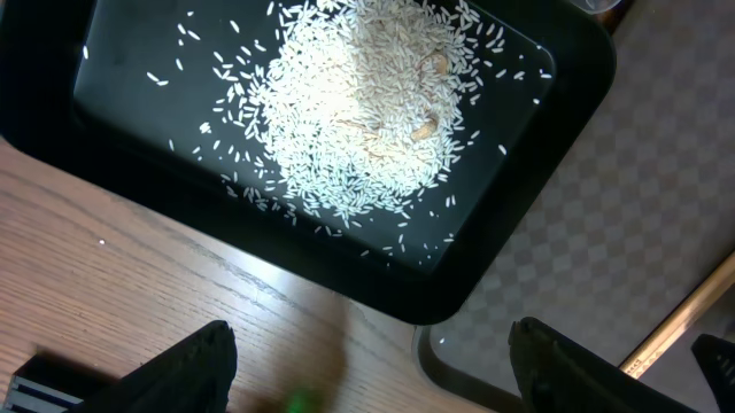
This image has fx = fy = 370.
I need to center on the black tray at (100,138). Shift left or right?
Left
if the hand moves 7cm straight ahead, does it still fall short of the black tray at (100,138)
Yes
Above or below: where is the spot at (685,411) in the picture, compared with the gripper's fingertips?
Below
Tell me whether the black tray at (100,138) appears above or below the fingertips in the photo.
Above
